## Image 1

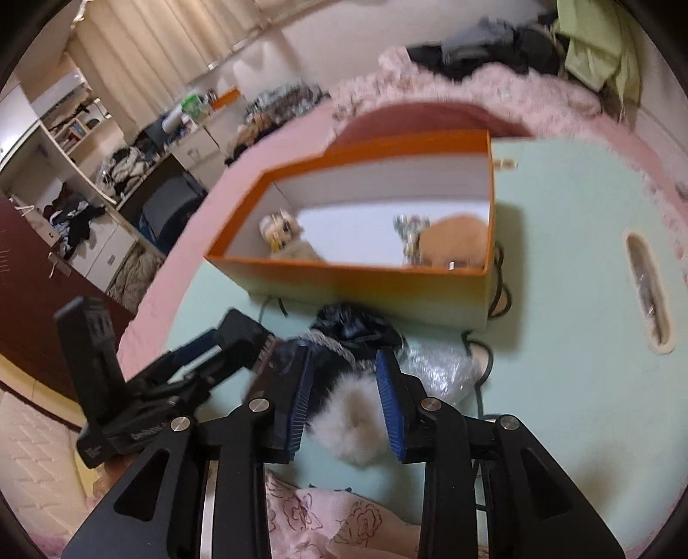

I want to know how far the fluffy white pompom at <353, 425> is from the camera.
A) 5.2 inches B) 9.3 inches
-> A
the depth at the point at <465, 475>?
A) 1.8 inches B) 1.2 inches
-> A
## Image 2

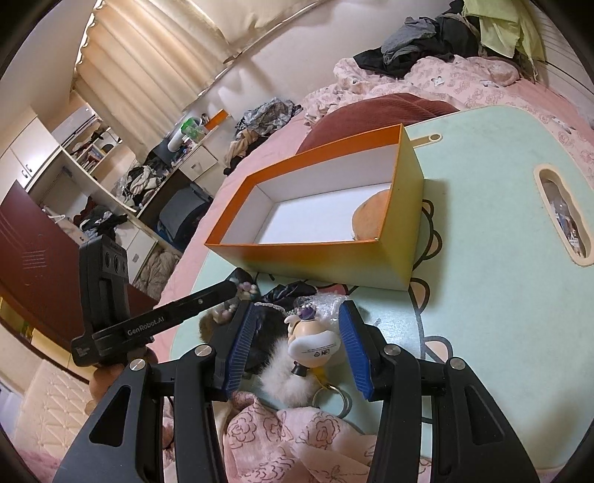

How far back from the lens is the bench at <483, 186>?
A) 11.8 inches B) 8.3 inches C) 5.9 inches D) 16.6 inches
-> C
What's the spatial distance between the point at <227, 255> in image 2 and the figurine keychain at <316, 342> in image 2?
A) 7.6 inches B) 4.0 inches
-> A
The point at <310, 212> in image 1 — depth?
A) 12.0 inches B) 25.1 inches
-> A
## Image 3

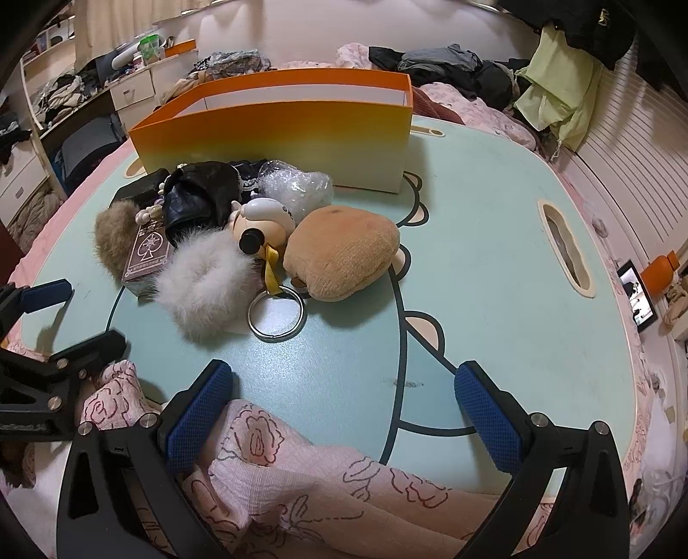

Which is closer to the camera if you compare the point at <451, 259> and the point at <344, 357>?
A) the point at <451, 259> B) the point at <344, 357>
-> B
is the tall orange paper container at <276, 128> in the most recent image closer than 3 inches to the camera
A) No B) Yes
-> A
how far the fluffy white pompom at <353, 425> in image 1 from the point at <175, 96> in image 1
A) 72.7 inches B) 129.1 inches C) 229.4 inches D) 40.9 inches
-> A
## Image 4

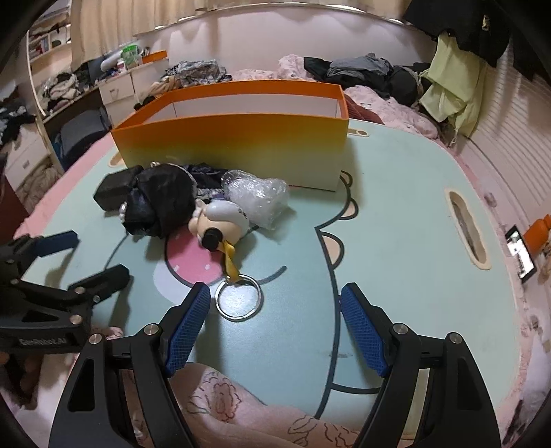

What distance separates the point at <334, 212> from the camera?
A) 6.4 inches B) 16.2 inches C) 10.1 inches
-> A
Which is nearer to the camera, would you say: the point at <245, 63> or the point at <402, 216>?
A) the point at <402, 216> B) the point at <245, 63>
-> A
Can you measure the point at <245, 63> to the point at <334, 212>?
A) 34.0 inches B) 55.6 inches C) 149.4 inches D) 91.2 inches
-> B
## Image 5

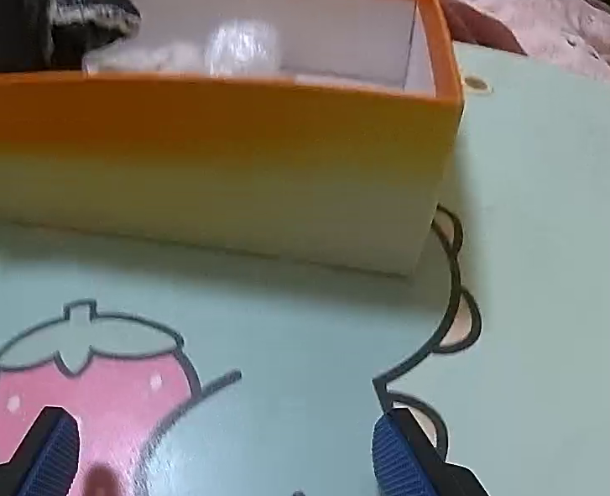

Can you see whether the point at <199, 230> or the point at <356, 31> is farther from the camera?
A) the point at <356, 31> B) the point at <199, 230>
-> A
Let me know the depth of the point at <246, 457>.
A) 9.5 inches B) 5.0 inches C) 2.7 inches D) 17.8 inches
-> B
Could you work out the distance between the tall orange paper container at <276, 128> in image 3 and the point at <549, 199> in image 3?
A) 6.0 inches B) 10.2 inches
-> B
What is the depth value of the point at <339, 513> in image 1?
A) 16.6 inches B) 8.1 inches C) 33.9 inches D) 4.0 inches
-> D
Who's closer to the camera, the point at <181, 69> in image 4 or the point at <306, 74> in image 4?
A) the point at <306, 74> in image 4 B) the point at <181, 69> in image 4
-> A
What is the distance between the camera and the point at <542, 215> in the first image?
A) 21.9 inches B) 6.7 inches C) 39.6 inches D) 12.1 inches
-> B
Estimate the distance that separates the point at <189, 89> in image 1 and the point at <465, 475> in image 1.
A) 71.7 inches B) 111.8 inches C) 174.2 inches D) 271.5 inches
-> A
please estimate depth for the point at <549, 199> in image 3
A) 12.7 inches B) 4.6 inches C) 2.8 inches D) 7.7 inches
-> D
